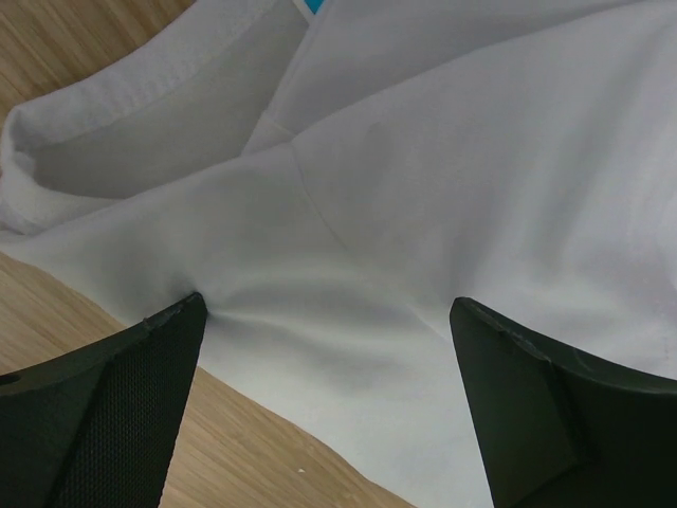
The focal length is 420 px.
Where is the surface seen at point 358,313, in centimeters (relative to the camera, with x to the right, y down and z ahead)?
(0.7, 2.2, 16.0)

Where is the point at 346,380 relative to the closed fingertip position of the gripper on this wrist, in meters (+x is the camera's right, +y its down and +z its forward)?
(0.006, 0.034, 0.026)

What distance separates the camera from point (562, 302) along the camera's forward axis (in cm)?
17.0

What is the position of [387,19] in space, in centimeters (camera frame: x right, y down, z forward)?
(1.4, -6.7, 11.6)

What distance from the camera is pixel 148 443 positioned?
4.18 inches

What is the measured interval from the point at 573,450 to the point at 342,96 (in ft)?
0.35

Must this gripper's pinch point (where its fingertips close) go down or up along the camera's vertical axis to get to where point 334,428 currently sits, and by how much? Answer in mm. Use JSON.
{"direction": "down", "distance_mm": 62}

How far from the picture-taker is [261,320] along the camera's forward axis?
0.495ft

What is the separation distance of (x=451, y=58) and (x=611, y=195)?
0.08 meters

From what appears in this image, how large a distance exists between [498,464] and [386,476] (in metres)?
0.13

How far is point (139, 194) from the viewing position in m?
0.13

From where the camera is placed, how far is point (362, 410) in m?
0.19

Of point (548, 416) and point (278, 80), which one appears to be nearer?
point (548, 416)

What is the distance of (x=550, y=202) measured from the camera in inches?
5.90

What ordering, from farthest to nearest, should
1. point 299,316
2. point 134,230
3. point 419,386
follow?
point 419,386 > point 299,316 > point 134,230

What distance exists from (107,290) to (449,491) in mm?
206

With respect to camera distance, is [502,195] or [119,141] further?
[502,195]

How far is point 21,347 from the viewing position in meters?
0.15

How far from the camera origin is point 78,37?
10.7 centimetres

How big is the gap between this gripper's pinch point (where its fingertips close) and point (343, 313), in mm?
10

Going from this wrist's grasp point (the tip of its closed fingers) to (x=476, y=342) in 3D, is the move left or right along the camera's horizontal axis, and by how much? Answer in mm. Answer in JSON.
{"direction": "right", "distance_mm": 45}

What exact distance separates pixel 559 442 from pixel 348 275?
87 mm

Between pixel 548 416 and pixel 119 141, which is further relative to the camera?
pixel 119 141

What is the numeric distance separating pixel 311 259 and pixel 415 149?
5.1 cm

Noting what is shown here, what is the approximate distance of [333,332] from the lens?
0.16m

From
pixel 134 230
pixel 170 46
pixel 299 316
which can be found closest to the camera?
pixel 170 46

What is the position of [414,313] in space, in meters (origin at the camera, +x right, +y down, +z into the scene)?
(0.030, 0.023, 0.165)
